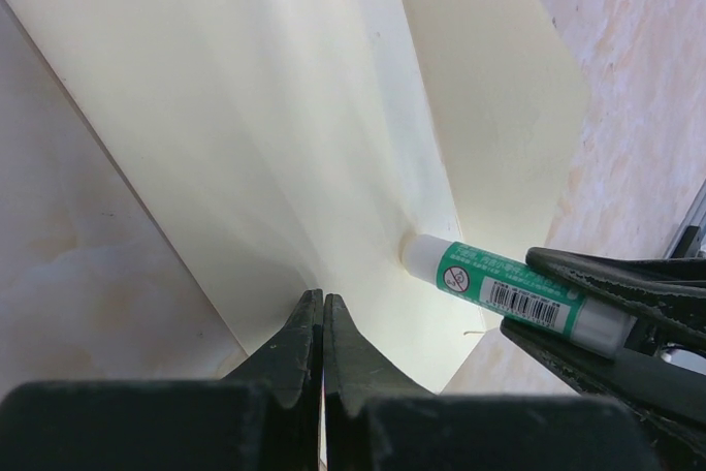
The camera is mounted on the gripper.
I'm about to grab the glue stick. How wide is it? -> 0.7 inches
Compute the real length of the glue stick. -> 3.1 inches
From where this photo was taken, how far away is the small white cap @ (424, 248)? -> 6.6 inches
